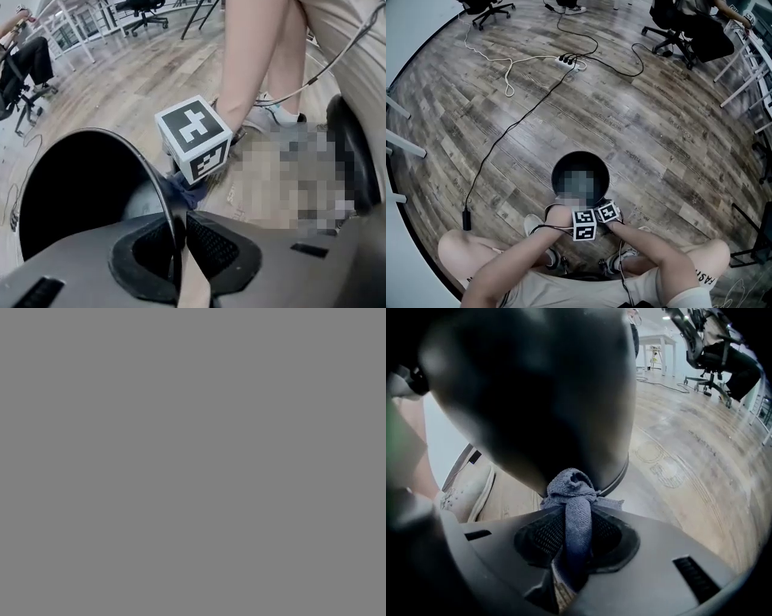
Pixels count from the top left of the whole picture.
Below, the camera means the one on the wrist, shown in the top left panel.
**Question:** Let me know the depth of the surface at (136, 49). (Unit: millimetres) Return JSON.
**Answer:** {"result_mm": 768}

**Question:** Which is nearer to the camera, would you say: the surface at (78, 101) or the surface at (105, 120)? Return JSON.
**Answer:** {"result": "surface at (105, 120)"}

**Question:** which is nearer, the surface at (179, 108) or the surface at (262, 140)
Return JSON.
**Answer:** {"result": "surface at (179, 108)"}

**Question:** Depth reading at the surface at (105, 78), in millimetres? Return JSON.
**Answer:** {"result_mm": 606}

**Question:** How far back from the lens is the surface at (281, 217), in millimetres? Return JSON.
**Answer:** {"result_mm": 275}

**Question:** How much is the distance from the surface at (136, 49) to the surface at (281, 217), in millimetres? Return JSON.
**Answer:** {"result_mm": 1395}

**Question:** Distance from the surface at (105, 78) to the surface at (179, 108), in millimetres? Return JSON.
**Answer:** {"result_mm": 866}

